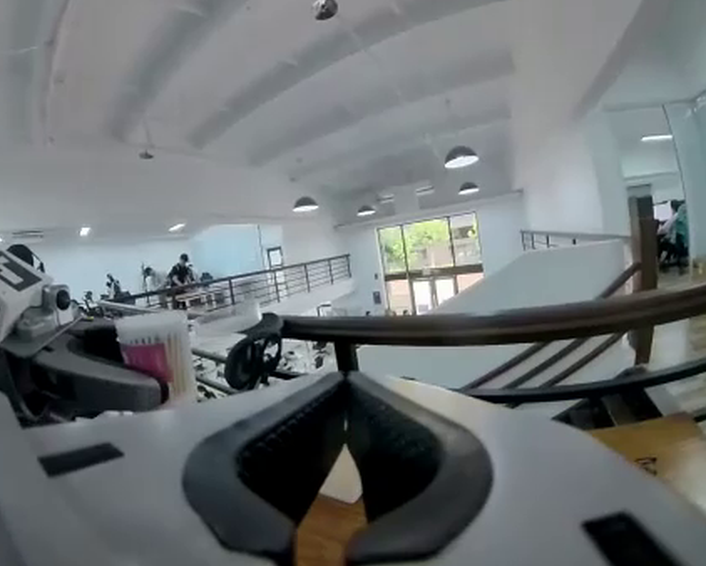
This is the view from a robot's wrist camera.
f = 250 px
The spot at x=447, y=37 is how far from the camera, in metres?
2.17
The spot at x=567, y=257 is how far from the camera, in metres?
1.54
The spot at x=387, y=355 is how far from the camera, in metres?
2.36
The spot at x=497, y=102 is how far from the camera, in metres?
3.59
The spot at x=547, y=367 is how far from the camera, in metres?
1.67
